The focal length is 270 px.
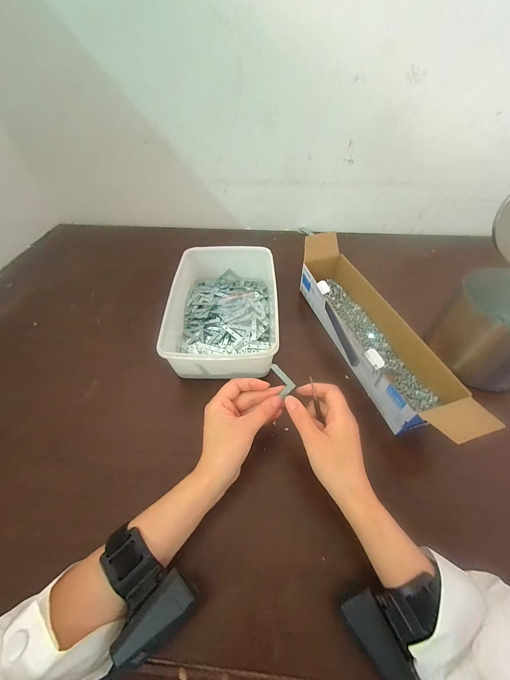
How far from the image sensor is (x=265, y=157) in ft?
2.071

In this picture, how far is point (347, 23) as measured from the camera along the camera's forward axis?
466 mm

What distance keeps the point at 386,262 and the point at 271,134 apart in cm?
41.9

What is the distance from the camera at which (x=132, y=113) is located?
0.604 meters

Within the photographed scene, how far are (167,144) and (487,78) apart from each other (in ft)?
2.091

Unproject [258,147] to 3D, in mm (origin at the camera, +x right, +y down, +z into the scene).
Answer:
(9, -438, 615)

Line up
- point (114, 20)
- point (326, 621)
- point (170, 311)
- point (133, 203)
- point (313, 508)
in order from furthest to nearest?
point (133, 203), point (114, 20), point (170, 311), point (313, 508), point (326, 621)

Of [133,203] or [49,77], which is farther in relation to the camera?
[133,203]

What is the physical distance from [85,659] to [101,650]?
1.1 centimetres

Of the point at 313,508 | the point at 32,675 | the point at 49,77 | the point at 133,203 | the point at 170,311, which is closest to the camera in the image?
the point at 32,675

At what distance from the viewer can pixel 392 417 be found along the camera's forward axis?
36.7 centimetres

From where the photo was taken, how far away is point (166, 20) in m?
0.482

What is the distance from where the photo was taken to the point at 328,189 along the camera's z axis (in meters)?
0.672

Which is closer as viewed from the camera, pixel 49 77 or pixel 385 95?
pixel 385 95

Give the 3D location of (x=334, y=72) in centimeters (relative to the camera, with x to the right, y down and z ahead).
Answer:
(15.0, -50.6, 51.3)

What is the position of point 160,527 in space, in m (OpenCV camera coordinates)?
(-0.091, 0.180, 0.260)

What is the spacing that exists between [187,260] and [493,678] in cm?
58.7

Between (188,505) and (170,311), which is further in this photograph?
(170,311)

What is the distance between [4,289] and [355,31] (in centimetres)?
87.8

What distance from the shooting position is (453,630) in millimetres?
204

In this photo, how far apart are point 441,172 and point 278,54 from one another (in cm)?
42.7

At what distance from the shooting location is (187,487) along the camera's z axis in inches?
11.04

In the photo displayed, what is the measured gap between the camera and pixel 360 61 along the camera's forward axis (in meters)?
0.497
